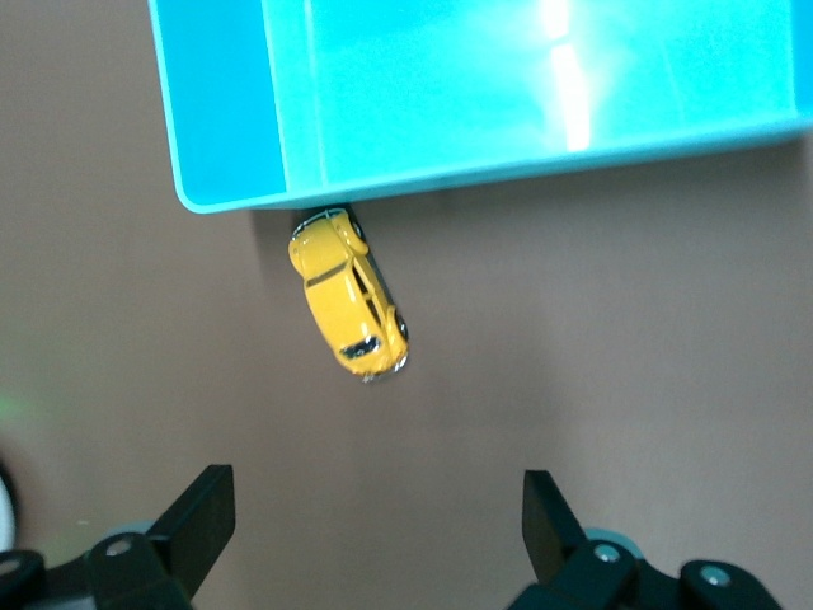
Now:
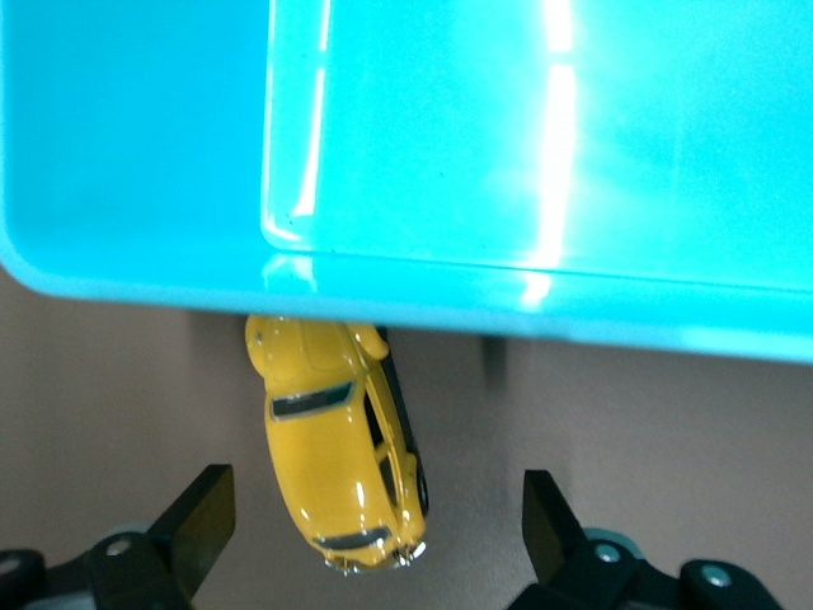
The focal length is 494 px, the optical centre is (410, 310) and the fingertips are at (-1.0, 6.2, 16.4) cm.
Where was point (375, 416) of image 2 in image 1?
[361, 278]
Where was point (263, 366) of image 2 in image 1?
[300, 267]
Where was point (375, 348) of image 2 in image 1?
[359, 247]
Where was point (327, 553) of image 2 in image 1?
[350, 362]
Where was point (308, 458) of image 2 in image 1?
[327, 302]
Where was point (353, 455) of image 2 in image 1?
[350, 298]
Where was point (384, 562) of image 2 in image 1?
[385, 370]
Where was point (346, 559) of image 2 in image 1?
[363, 367]
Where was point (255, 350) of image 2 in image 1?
[294, 259]
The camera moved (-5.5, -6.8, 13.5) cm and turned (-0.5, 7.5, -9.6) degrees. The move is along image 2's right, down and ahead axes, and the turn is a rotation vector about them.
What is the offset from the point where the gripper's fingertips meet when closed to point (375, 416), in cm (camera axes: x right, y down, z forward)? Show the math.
Match in image 1: (361, 278)
Lens distortion: small
Without the rotation = (361, 278) rotated by (0.5, -7.5, 9.6) degrees = (301, 260)
Shift in y = 260 − 416 = -156 px
Pixels from centre = 260 − 310 = -50 px
Depth = (focal length × move down − pixels from centre × move ahead) ÷ shift = (494 × (-6.8) − (-50) × 13.5) ÷ (-156) = (-3359.2 − (-675)) ÷ (-156) = -2684.2 ÷ (-156) = 17.2 cm
Right of the camera = (x − centre x) × depth ÷ focal length = (375 − 410) × 17.2 ÷ 494 = -1.2 cm
Down from the camera = (y − centre y) × depth ÷ focal length = (416 − 310) × 17.2 ÷ 494 = 3.7 cm
From the fingertips = (right, down, depth) − fingertips = (-1.2, 3.7, 17.2) − (-1.0, 6.2, 16.4) = (-0.2, -2.5, 0.8) cm
Between the fingers? no
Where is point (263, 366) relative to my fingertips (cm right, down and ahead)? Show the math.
Match in image 1: (300, 267)
Lens distortion: small
Without the rotation = (300, 267) rotated by (0.5, -7.5, 9.6) degrees = (239, 237)
Shift in y = 237 − 366 = -129 px
Pixels from centre = 237 − 310 = -73 px
Depth = (focal length × move down − pixels from centre × move ahead) ÷ shift = (494 × (-6.8) − (-73) × 13.5) ÷ (-129) = (-3359.2 − (-985.5)) ÷ (-129) = -2373.7 ÷ (-129) = 18.4 cm
Right of the camera = (x − centre x) × depth ÷ focal length = (263 − 410) × 18.4 ÷ 494 = -5.5 cm
Down from the camera = (y − centre y) × depth ÷ focal length = (366 − 310) × 18.4 ÷ 494 = 2.1 cm
From the fingertips = (right, down, depth) − fingertips = (-5.5, 2.1, 18.4) − (-1.0, 6.2, 16.4) = (-4.5, -4.1, 2.0) cm
Between the fingers? no
